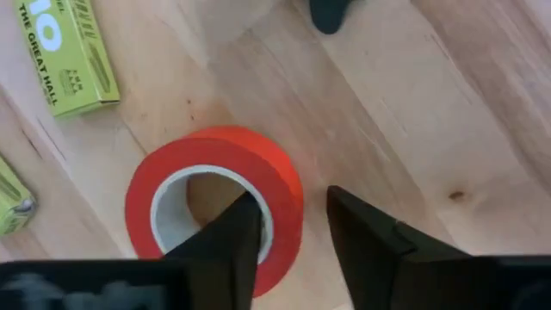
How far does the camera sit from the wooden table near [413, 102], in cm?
9.6 cm
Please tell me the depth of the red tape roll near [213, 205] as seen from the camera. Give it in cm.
12.1 cm
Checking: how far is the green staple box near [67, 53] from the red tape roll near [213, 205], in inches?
3.3 in
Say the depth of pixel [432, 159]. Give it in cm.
9.8 cm
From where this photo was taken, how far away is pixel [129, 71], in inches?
4.7 in
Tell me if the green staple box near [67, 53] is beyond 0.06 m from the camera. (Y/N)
Y
